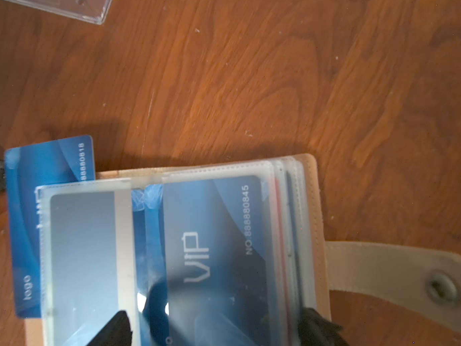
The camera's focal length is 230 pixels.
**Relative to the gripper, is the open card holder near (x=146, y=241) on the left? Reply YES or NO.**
YES.

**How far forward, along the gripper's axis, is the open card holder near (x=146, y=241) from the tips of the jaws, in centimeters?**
1.9 centimeters.

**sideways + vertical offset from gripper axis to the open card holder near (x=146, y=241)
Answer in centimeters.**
Left: 3.2 centimeters; up: 2.5 centimeters.

